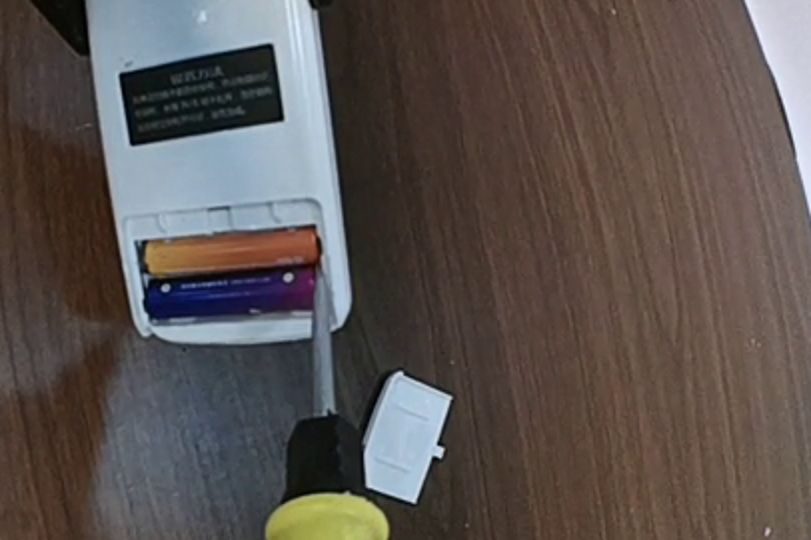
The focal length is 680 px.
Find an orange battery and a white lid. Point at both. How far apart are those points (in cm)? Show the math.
Orange battery: at (240, 249), depth: about 15.4 cm
White lid: at (400, 443), depth: about 26.6 cm
Gap in the image plane: about 9.9 cm
Depth gap = 26.6 - 15.4 = 11.2 cm
Straight-line distance = sqrt(gap in the image plane^2 + depth gap^2) = sqrt(9.9^2 + 11.2^2) = 14.9 cm
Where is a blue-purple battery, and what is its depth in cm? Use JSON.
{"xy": [286, 289], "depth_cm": 15.4}
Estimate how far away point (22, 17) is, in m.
0.24
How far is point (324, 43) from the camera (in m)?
0.29
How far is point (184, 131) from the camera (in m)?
0.15
